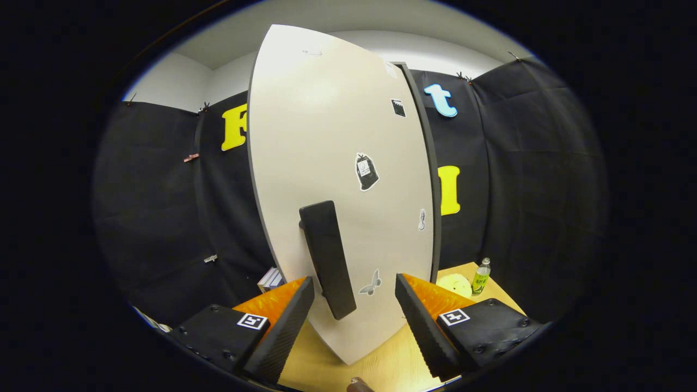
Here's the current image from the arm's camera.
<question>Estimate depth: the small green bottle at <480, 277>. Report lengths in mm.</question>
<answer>About 489 mm.</answer>
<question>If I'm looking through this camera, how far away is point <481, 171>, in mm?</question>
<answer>About 859 mm.</answer>
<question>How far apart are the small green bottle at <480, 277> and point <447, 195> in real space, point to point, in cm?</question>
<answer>About 55.8 cm.</answer>
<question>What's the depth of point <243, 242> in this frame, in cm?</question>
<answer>About 78.9 cm.</answer>
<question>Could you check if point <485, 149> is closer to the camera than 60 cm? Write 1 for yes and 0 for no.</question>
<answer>0</answer>
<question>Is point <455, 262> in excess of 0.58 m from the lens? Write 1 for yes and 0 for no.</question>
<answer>1</answer>
